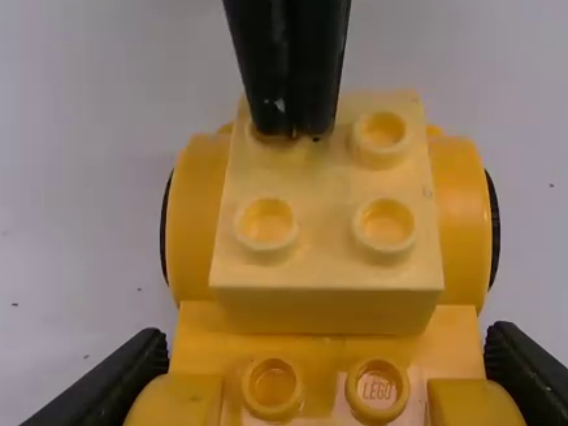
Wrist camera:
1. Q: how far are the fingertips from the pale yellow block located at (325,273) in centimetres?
3.5
